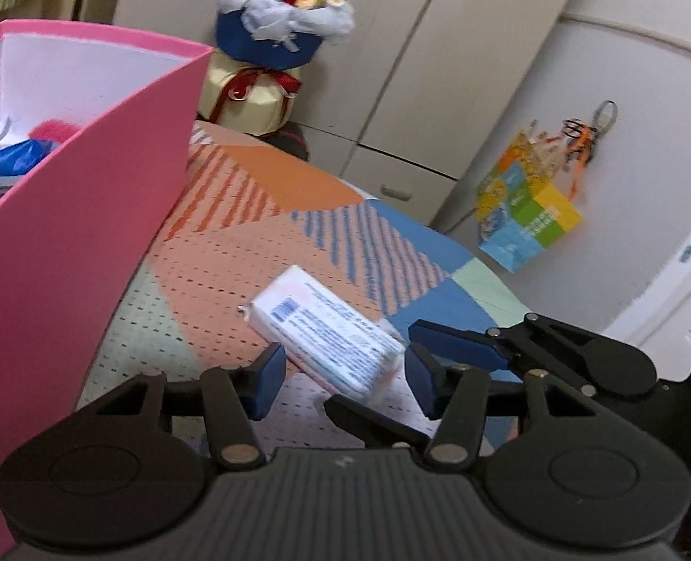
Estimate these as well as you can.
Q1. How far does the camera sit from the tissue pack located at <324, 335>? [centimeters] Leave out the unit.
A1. 17.8

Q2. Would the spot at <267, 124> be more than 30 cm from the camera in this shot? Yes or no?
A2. Yes

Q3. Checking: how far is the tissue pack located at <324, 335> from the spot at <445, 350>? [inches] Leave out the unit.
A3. 2.6

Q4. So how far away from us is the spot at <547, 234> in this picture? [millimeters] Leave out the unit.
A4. 588

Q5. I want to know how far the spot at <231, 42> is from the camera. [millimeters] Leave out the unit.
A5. 459

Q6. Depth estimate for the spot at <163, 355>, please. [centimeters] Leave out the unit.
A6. 15.7

